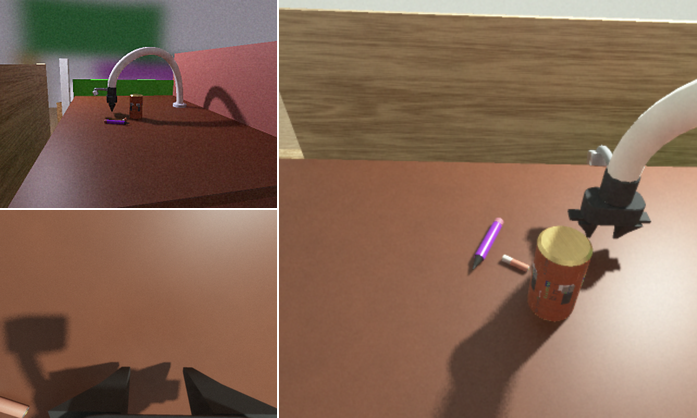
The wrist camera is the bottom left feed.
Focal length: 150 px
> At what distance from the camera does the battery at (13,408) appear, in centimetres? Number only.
14.3
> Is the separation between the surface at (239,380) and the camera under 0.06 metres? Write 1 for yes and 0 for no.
0
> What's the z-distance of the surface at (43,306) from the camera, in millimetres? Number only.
112
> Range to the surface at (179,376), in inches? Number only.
5.3
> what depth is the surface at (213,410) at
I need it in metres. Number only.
0.063
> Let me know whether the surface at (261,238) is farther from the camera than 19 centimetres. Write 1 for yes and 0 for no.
0
